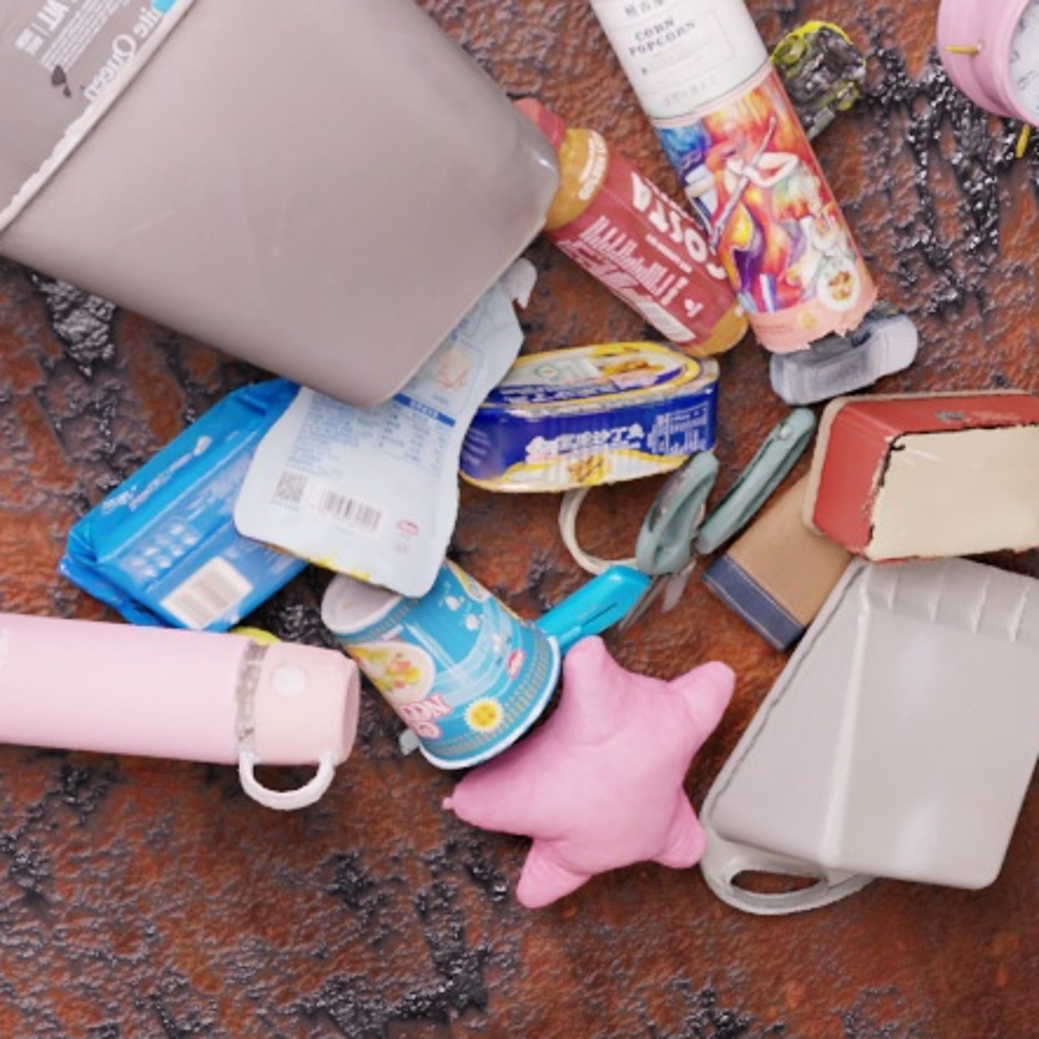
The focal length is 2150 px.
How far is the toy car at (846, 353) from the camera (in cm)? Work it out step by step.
Edges: (775, 393), (913, 324)
Real size across the line of sight: about 8.8 cm
Apparent size = sqrt((913 - 775)^2 + (393 - 324)^2) = 154 px
Depth = focal length * real size / apparent size = 2150 * 8.8 / 154 = 122.9 cm
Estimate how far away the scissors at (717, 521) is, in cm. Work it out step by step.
Edges: (818, 415), (651, 593)
Real size across the line of sight: about 13.5 cm
Apparent size = sqrt((818 - 651)^2 + (593 - 415)^2) = 244 px
Depth = focal length * real size / apparent size = 2150 * 13.5 / 244 = 119.0 cm
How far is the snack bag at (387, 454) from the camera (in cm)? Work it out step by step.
Edges: (515, 259), (393, 593)
Real size across the line of sight: about 17.7 cm
Apparent size = sqrt((515 - 393)^2 + (593 - 259)^2) = 356 px
Depth = focal length * real size / apparent size = 2150 * 17.7 / 356 = 106.9 cm
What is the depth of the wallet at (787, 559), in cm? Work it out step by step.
Edges: (703, 581), (810, 475)
Real size across the line of sight: about 9.1 cm
Apparent size = sqrt((810 - 703)^2 + (581 - 475)^2) = 151 px
Depth = focal length * real size / apparent size = 2150 * 9.1 / 151 = 129.6 cm
